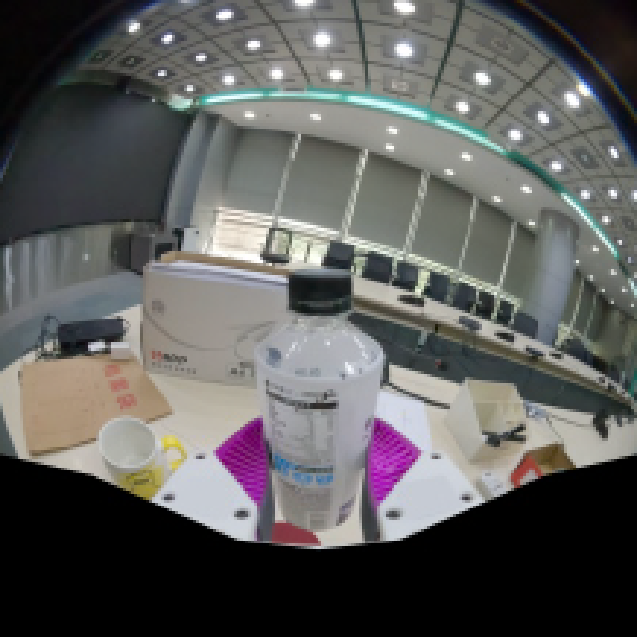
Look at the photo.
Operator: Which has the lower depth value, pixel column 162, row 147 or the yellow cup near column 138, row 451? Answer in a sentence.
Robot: Of pixel column 162, row 147 and the yellow cup near column 138, row 451, the shallower in depth is the yellow cup near column 138, row 451.
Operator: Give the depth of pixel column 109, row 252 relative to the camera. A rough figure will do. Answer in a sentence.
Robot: In this image, the depth of pixel column 109, row 252 is roughly 2.7 meters.
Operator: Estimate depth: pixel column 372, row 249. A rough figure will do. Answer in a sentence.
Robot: Looking through the camera, pixel column 372, row 249 is about 5.0 meters away.
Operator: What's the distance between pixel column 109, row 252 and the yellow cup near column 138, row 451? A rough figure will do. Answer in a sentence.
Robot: The real-world distance between pixel column 109, row 252 and the yellow cup near column 138, row 451 is approximately 4.0 meters.
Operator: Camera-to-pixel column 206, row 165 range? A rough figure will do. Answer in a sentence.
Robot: From the look of it, pixel column 206, row 165 is 3.6 meters from the camera.
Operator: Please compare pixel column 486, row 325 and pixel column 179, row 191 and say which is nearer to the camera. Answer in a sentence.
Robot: Comparing pixel column 486, row 325 with pixel column 179, row 191, the nearer to the camera is pixel column 486, row 325.
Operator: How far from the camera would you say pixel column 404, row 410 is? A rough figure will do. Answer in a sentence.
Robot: The camera is separated from pixel column 404, row 410 by 0.6 meters.
